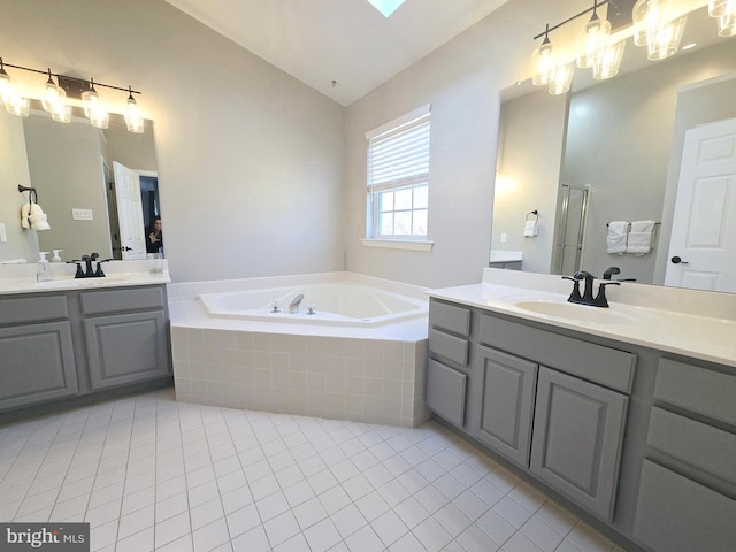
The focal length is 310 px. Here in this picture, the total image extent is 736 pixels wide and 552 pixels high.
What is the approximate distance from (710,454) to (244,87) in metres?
3.51

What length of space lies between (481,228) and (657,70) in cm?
104

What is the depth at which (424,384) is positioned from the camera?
181 cm

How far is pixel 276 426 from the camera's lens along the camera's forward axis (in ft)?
5.98

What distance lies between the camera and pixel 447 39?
215 centimetres

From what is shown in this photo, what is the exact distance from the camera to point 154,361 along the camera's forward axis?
2119 mm

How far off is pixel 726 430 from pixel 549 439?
0.52 metres

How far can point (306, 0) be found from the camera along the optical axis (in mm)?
2055

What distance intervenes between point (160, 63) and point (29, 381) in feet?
7.72

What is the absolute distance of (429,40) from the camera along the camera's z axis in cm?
219

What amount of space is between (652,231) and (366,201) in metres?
2.24

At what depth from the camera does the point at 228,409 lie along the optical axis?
6.54ft

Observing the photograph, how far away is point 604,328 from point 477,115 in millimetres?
1557

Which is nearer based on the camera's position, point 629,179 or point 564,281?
point 629,179

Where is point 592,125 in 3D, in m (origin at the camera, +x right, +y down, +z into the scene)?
(1.10, -0.74, 1.53)

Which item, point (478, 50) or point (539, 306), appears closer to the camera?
point (539, 306)

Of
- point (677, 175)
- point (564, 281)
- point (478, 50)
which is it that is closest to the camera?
point (677, 175)

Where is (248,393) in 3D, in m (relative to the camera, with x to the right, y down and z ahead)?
(-0.76, 0.75, 1.98)

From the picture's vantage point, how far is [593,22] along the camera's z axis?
1348 mm

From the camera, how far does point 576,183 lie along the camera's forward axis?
1602 mm

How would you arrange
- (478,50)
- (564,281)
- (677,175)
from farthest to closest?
(478,50)
(564,281)
(677,175)

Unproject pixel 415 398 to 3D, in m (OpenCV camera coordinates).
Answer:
(0.28, 0.71, 1.80)

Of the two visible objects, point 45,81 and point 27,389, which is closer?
point 27,389
